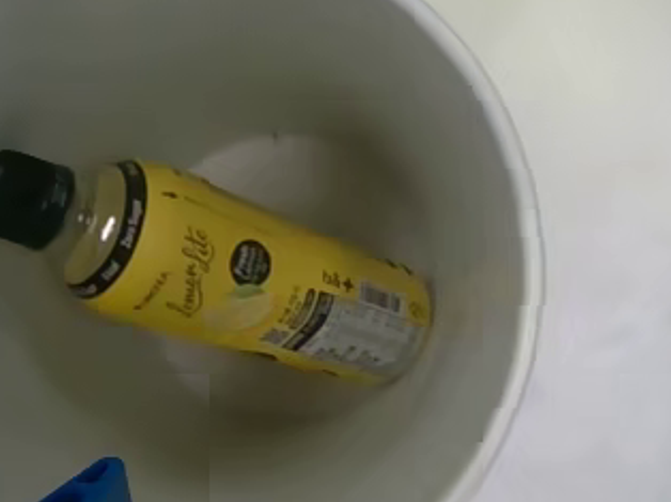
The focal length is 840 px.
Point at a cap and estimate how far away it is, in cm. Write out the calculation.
Location: (11, 197)
Endpoints: (6, 240), (34, 157)
Size in pixels = sqrt((34 - 6)^2 + (240 - 157)^2) = 88 px
Actual size: about 3.0 cm
Distance from the camera = focal length * actual size / size in pixels = 840 * 3.0 / 88 = 28.6 cm
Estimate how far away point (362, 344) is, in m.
0.39
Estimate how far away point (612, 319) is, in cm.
46.4
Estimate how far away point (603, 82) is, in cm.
47.3
